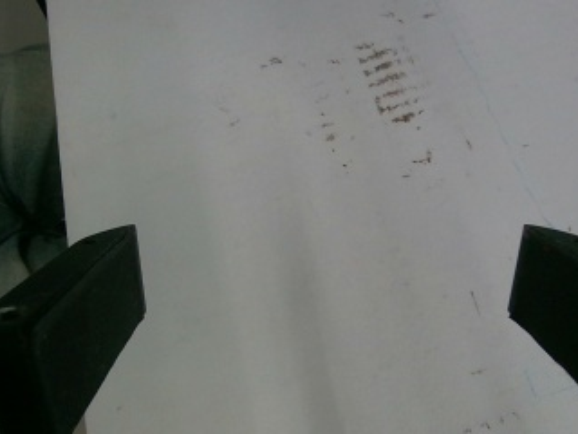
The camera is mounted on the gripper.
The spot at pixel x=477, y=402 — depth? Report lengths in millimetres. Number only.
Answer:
221
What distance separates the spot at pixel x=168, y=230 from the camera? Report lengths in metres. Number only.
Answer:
0.253
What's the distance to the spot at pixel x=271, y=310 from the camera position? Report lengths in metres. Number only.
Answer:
0.237
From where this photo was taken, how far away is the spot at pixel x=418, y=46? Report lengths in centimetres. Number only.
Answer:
29.3
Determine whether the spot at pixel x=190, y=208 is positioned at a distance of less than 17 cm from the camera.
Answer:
No.
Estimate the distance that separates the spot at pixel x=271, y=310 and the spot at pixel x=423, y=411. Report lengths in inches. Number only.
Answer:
4.0
